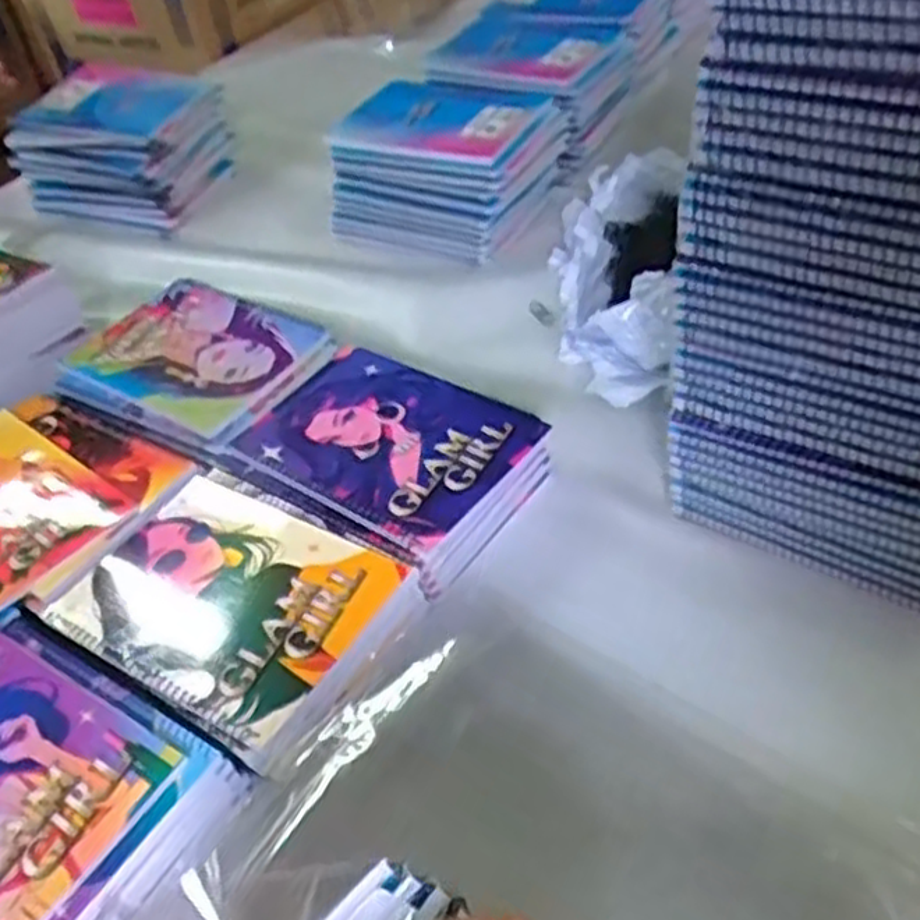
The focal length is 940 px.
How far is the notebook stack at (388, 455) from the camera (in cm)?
71.0
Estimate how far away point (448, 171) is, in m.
0.947
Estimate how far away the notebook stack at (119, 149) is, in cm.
112.9
